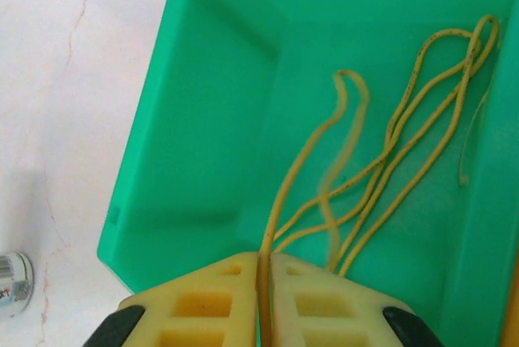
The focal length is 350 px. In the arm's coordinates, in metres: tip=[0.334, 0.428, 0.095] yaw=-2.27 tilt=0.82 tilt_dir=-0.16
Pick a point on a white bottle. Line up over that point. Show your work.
White bottle: at (5, 274)
Going straight down, the gripper lands at: (340, 251)
Offset right in the picture ≈ -0.246 m
Offset up in the picture ≈ -0.027 m
Picture right, in the arm's axes = (cos(yaw), sin(yaw)) = (cos(-2.27), sin(-2.27)) = (-0.644, -0.765)
Picture up, in the arm's axes = (-sin(yaw), cos(yaw)) = (0.765, -0.644)
Move = offset right · picture right + offset up · picture up = -0.246 · (-0.644, -0.765) + (-0.027) · (0.765, -0.644) = (0.138, 0.206) m
New position = tip + move = (0.334, 0.428) + (0.138, 0.206) = (0.472, 0.634) m
Distance to move = √(0.138² + 0.206²) = 0.248 m
Lined up already (within 0.02 m)? 0.248 ≥ 0.02, so no
